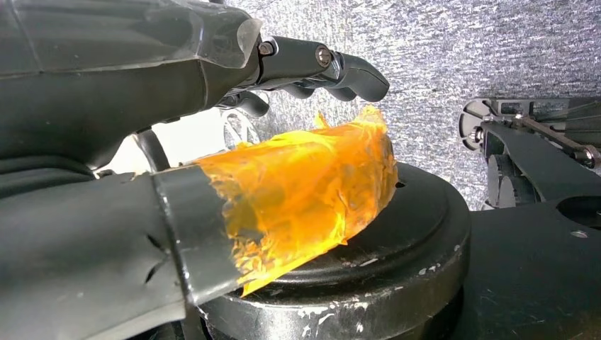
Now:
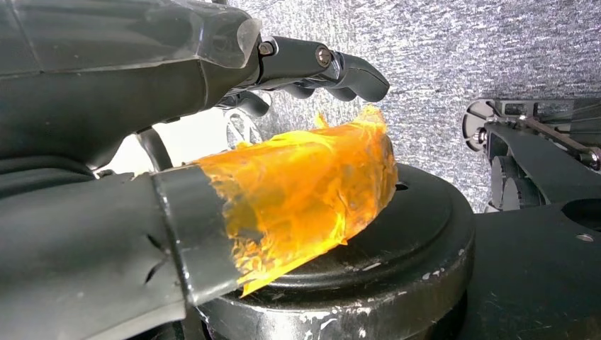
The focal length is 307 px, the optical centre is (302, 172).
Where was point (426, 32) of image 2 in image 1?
[422, 32]
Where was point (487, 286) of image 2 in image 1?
[483, 282]
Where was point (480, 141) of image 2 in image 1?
[476, 140]
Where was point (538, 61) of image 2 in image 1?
[533, 60]
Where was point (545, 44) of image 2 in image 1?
[540, 43]
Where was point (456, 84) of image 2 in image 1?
[452, 84]
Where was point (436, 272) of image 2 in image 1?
[433, 267]
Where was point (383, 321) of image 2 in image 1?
[380, 315]
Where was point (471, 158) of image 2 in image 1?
[468, 157]
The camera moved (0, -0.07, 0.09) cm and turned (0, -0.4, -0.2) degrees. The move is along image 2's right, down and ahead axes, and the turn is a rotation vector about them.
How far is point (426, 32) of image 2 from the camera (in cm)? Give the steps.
In image 1: (422, 32)
Lens distortion: small
Corrected for the turn = (422, 32) rotated by (0, 0.4, 0.2) degrees = (425, 32)
Shift in x = 425 - 426 = -1 px, too small to triangulate
Estimated depth ≈ 53.4 cm
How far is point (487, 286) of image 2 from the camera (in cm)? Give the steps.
In image 1: (483, 282)
Lens distortion: small
Corrected for the turn = (483, 282) rotated by (0, 0.4, 0.2) degrees = (486, 283)
Shift in y = 283 - 286 = -3 px, too small to triangulate
Estimated depth ≈ 12.0 cm
